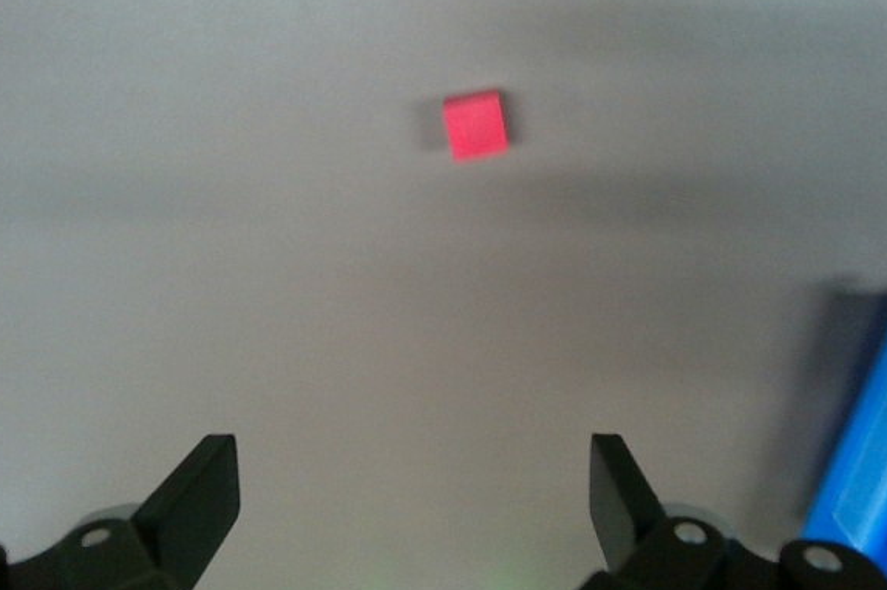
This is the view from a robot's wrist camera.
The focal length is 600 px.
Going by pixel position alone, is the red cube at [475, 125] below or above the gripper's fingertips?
Above.

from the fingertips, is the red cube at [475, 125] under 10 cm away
No.

